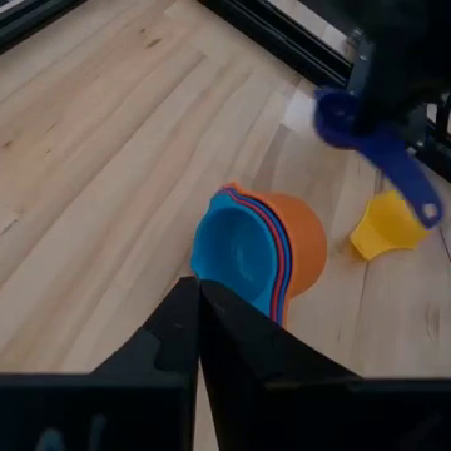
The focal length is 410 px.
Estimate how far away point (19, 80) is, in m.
0.34
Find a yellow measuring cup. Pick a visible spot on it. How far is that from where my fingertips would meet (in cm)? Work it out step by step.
Where the fingertips would meet: pixel (204, 300), depth ≈ 11.0 cm
Yellow measuring cup: pixel (387, 231), depth ≈ 40.5 cm
Ahead = object depth - fingertip depth = 40.5 - 11.0 = 29.5 cm
Right of the fingertips ≈ 21.2 cm
Down from the fingertips ≈ -1.7 cm
Straight-line distance = √(ahead² + right² + down²) = √(29.5² + 21.2² + (-1.7)²) = 36.4 cm
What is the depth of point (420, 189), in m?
0.30
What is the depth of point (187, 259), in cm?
32.0
